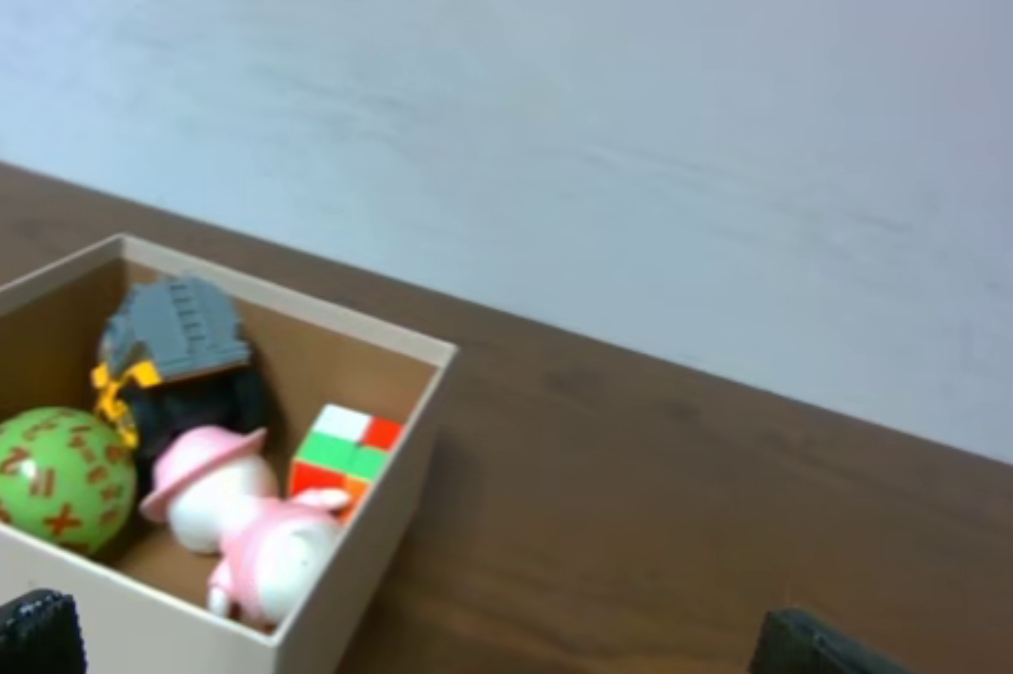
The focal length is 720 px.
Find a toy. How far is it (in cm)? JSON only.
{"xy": [175, 376], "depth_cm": 29.7}
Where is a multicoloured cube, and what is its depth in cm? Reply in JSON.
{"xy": [352, 440], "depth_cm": 33.3}
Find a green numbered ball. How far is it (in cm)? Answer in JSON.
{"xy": [51, 478], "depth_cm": 26.7}
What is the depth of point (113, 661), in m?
0.209
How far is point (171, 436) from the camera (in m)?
0.304
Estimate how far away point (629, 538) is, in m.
0.402
